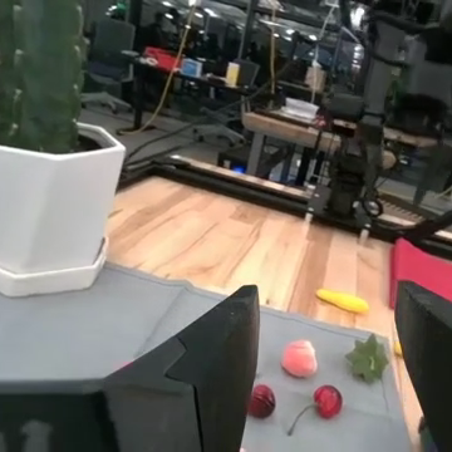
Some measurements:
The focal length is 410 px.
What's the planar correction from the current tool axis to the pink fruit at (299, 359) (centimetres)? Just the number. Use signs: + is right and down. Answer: (-0.1, 17.2)
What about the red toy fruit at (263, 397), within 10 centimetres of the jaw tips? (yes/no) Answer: no
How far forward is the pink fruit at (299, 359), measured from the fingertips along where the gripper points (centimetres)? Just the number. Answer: 19.9
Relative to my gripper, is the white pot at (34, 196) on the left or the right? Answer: left
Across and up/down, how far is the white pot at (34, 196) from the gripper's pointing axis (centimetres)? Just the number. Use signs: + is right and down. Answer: (-21.7, 3.1)
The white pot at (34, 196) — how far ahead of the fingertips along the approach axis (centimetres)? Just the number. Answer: 22.1
